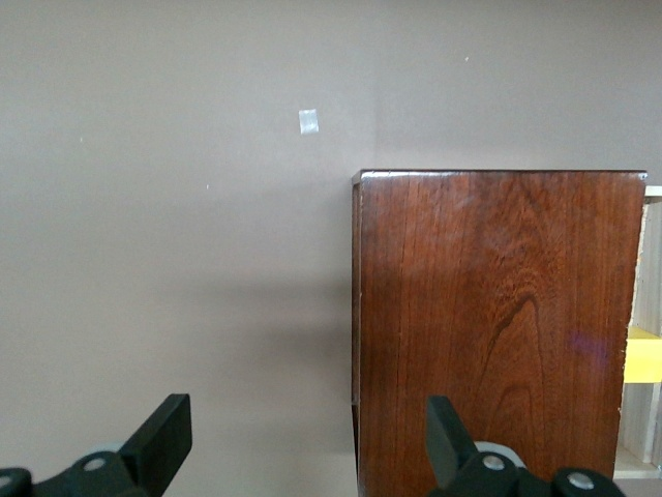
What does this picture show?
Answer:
Two black gripper fingers are in front of a dark brown wooden piece of furniture and a plain greyish wall, with a pale shelf-like structure and a bit of yellow at the right edge.
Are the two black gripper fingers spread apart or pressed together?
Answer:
Spread apart
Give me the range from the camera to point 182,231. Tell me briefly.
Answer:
Roughly 56.7 centimeters from the viewpoint.
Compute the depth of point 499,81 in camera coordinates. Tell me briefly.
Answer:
53.9 centimeters, roughly.
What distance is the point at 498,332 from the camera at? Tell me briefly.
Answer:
Estimated at 37.5 centimeters.
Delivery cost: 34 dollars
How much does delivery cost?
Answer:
Delivery costs 34 dollars.
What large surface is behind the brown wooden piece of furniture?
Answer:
A plain greyish wall
